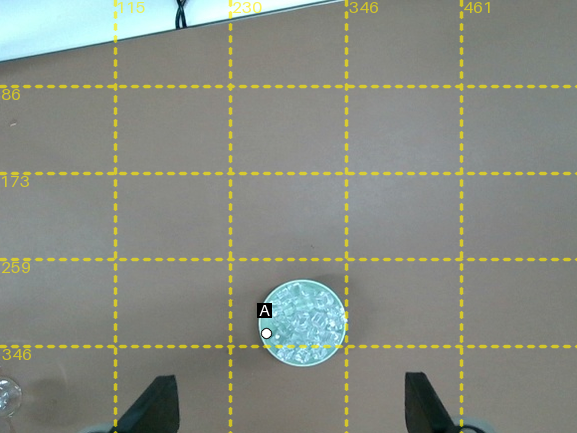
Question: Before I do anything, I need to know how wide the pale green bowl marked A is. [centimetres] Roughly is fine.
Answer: 14

